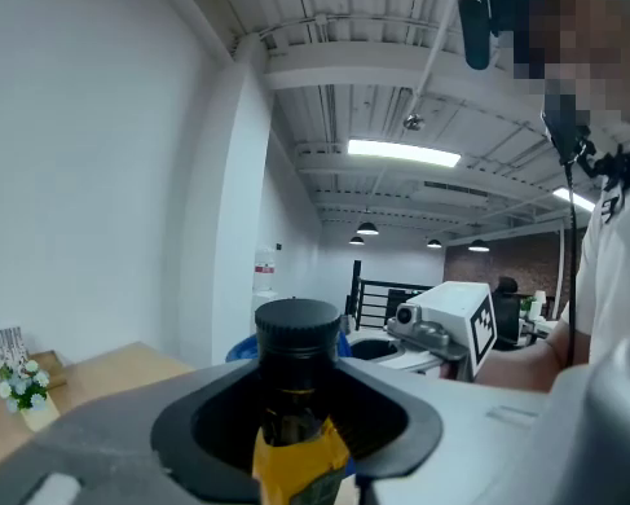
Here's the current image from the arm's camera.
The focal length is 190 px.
Going by depth from the camera, is the spot at (186,149) the nearer one relative to the spot at (444,255)? -> Yep.
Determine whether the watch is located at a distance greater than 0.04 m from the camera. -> I don't see a watch.
Find a small dark bottle and give the pixel. -> (296,430)
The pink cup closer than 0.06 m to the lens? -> There isn't a pink cup in this view.
